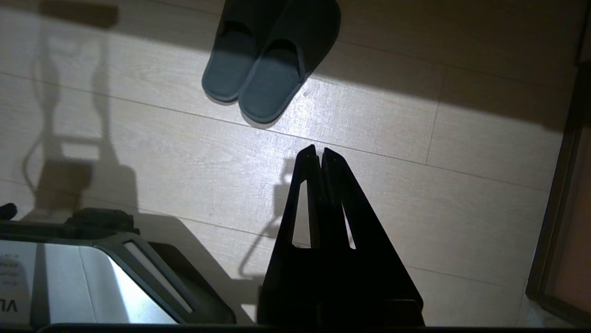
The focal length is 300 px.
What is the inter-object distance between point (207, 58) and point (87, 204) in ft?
1.172

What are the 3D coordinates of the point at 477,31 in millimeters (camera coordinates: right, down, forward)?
(347, -259, 565)

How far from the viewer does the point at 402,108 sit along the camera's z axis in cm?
56.4

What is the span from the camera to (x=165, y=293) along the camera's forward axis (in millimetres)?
347

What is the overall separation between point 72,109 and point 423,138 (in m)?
0.666

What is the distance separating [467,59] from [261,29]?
0.392m

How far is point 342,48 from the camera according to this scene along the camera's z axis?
0.564 meters

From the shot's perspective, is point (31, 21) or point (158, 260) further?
point (31, 21)

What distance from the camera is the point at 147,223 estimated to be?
1.842 feet

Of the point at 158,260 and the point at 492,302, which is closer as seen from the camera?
the point at 158,260

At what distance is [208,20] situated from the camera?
56.2 centimetres

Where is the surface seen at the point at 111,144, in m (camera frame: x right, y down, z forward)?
(-0.348, -0.042, 0.561)

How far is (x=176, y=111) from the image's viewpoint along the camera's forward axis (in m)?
0.562

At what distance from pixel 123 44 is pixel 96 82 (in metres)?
0.088

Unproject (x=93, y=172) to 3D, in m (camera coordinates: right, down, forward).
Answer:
(-0.382, 0.010, 0.561)

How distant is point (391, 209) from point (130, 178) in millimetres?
496

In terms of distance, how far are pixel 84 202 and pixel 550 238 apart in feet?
2.890

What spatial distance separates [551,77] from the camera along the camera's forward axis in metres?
0.565

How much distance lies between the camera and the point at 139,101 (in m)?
0.561

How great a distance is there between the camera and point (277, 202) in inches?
22.16
